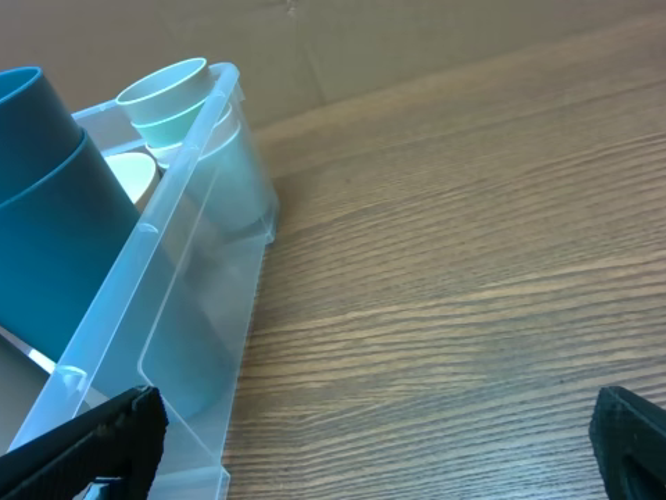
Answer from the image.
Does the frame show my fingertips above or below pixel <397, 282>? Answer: below
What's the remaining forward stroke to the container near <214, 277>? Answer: 18.6 cm
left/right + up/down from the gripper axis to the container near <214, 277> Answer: left by 10.4 cm and down by 6.8 cm
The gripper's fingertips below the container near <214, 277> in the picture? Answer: yes
